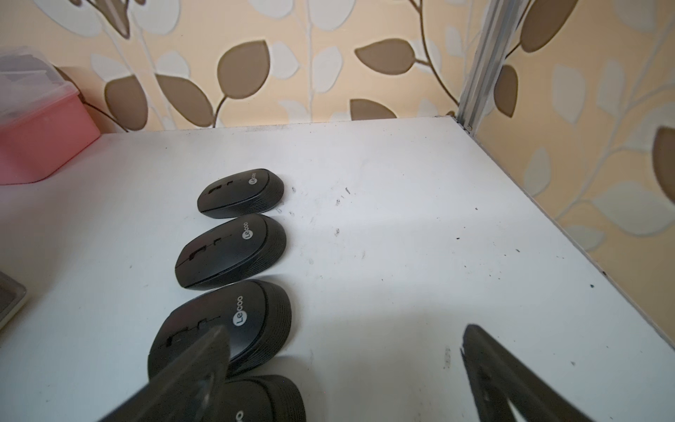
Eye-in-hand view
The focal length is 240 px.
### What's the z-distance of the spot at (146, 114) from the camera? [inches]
approx. 17.3 in

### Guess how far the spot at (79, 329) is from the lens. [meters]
approx. 0.189 m

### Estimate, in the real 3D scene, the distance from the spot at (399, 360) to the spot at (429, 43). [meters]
approx. 0.473 m

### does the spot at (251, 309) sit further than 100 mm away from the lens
yep

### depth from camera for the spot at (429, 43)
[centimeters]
approx. 42.7 cm

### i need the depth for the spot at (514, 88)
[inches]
approx. 14.7 in

